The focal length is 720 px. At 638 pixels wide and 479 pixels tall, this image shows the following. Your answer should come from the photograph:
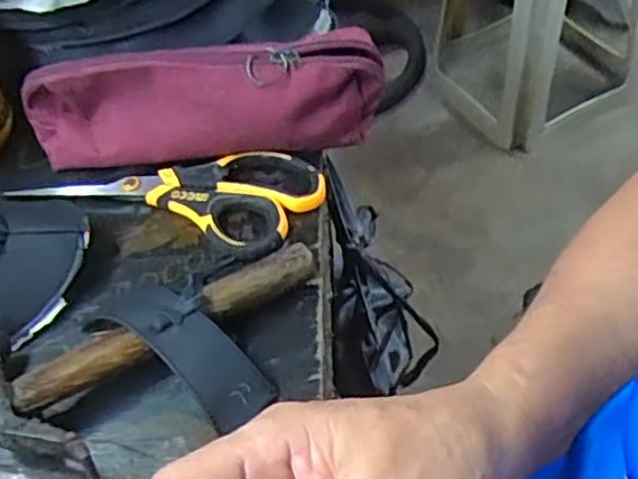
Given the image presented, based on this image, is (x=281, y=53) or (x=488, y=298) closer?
(x=281, y=53)

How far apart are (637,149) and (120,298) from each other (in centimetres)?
131.0

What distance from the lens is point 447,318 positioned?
4.140ft

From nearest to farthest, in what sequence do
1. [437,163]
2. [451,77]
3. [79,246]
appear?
1. [79,246]
2. [437,163]
3. [451,77]

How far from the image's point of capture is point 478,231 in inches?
54.46

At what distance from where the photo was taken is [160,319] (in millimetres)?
369

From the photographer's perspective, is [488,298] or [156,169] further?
[488,298]

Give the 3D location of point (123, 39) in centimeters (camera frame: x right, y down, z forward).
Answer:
(-13.5, -13.7, 51.0)

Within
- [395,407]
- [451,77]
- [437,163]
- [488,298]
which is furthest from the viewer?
[451,77]

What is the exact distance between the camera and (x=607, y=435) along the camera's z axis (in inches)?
10.97

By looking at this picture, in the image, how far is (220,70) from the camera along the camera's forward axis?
45.3 centimetres

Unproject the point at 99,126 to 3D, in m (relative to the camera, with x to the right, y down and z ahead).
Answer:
(-0.141, -0.073, 0.473)

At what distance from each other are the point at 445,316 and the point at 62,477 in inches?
38.84

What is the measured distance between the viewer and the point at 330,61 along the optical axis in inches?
17.73

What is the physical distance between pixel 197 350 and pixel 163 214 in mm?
128

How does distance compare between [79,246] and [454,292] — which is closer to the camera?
[79,246]

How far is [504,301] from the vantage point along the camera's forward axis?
4.197ft

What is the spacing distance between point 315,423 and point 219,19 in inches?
13.94

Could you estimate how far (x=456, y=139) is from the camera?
149.8 cm

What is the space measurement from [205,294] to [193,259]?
0.054 meters

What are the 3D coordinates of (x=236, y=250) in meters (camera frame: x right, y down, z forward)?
(-0.049, 0.007, 0.430)

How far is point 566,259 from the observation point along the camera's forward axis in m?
0.345

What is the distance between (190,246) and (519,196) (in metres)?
1.093
